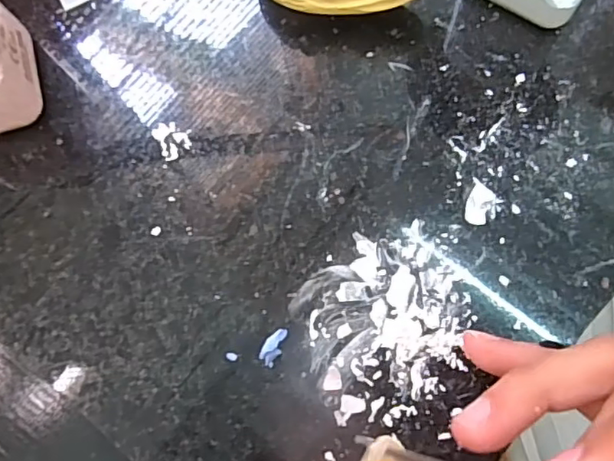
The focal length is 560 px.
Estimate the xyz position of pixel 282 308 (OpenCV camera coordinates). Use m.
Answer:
(-0.007, 0.024, 0.178)

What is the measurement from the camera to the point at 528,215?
0.585ft

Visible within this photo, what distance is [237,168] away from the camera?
19.0cm

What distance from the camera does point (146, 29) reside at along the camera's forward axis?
0.677 ft

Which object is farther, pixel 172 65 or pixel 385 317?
pixel 172 65

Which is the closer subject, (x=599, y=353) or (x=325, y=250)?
(x=599, y=353)

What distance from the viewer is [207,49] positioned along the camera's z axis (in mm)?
201

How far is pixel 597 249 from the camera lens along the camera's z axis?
6.86 inches

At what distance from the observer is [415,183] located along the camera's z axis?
0.184m

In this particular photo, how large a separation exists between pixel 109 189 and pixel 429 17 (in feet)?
0.418

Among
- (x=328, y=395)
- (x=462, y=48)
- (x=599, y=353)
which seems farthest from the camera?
(x=462, y=48)

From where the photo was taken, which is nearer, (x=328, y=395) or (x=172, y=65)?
(x=328, y=395)

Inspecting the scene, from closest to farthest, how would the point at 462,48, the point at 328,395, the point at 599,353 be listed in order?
the point at 599,353
the point at 328,395
the point at 462,48

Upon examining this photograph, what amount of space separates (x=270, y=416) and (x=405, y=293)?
0.055m

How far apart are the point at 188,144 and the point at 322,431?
103 mm

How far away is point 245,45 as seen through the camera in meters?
0.200

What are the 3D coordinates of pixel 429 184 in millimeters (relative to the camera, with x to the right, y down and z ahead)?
(41, -16, 183)

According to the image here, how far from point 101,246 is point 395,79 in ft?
0.374

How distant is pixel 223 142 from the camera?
19.2 centimetres

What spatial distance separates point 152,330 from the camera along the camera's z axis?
180 millimetres

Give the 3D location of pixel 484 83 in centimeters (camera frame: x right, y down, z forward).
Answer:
(6.2, -5.2, 19.0)

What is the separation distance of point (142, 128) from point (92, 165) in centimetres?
2.1
